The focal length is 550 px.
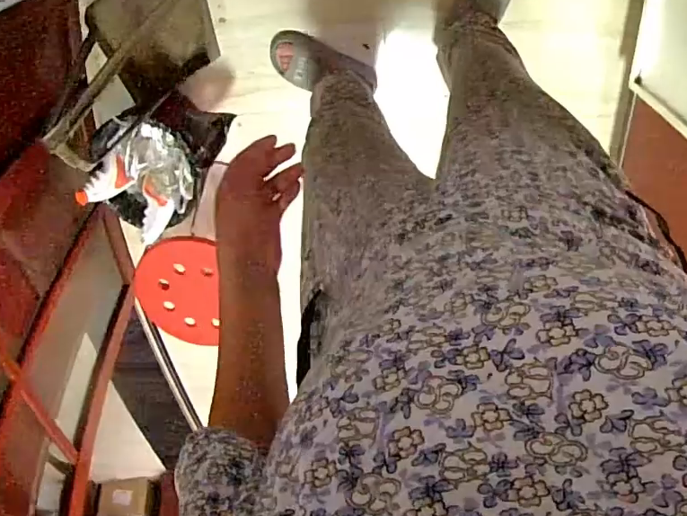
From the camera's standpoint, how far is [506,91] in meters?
0.624

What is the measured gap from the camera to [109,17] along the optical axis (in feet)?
3.611

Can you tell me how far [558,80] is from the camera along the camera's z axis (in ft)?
4.305

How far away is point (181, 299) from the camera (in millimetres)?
1248

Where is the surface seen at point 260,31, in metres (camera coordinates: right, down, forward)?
(-0.220, -0.498, 1.199)

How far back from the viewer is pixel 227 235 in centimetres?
45.3

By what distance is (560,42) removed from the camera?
1.236m

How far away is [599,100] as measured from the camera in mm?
1290

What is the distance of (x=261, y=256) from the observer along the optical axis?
1.513ft

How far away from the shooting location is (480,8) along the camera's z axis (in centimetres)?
104.2
